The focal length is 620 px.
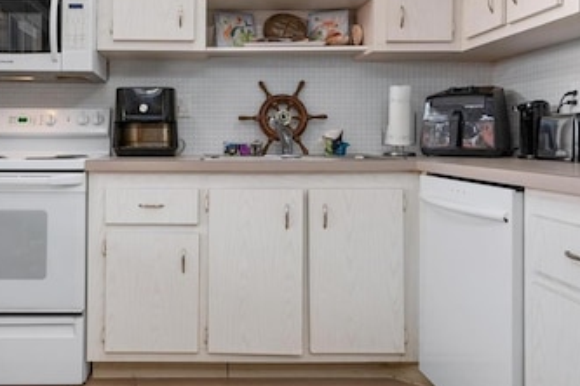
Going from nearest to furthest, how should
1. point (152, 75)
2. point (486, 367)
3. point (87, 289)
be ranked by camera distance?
point (486, 367)
point (87, 289)
point (152, 75)

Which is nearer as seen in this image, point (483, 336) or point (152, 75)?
point (483, 336)

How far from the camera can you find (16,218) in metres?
2.28

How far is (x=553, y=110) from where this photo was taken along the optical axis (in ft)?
8.79

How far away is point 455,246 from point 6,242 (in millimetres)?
1630

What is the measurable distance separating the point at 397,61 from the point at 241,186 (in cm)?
114

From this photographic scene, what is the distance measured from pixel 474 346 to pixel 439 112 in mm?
1107

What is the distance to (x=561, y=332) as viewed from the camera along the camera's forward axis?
5.31 ft

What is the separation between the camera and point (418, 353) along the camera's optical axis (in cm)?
258

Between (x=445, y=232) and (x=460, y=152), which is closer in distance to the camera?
(x=445, y=232)

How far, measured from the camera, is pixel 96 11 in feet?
8.34

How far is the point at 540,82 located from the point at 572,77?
0.74ft

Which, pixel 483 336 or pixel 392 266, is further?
pixel 392 266

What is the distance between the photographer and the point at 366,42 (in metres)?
2.85

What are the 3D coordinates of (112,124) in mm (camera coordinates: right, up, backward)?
(-857, 330, -2865)

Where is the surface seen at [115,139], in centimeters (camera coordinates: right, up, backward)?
(-80, 24, -272)

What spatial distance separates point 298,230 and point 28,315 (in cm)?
111

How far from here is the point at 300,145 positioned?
3.04 m

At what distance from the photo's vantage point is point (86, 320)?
7.83ft

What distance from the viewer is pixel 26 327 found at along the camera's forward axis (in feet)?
7.61

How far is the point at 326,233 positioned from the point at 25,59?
1452 millimetres

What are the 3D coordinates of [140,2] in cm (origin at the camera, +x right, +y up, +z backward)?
(-65, 84, -257)

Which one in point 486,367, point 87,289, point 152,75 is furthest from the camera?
point 152,75
